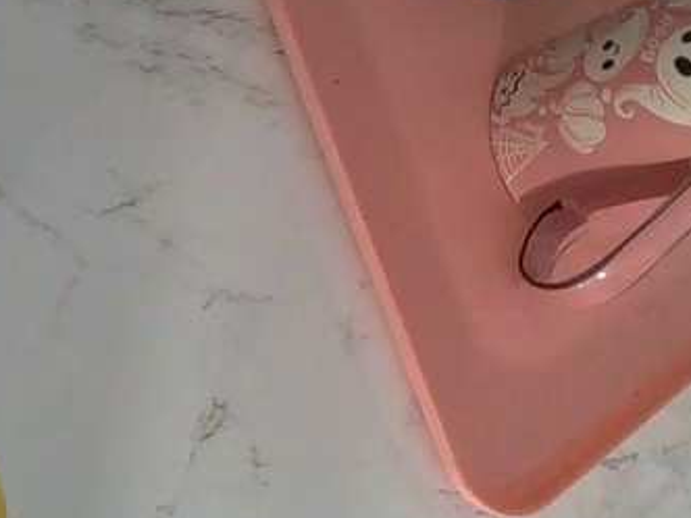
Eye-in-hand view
Operator: Camera-to-point (279,38) range? Tell me briefly.
Robot: Relative to the camera, point (279,38) sits at a depth of 0.29 meters.
Operator: camera to point (687,244) distance pls
Tell me briefly.
Robot: From the lens, point (687,244) is about 0.40 meters away.
Operator: From where this photo was taken, how far away is point (590,483)? Tell me briefly.
Robot: Point (590,483) appears at a camera distance of 0.34 meters.
Operator: the depth at point (590,489)? Tell me briefly.
Robot: Point (590,489) sits 0.34 meters from the camera.
Operator: Which is the more distant of point (34,317) and point (386,263)? Tell me briefly.
Robot: Between point (34,317) and point (386,263), the more distant from the lens is point (386,263).
Operator: Work out how far point (338,40) is from the camera's viewpoint. Tell me briefly.
Robot: Point (338,40) has a depth from the camera of 0.30 meters.
Operator: What's the spatial distance between point (338,40) and point (34,317)? Tell me briefly.
Robot: Point (34,317) lies at a distance from point (338,40) of about 0.14 meters.
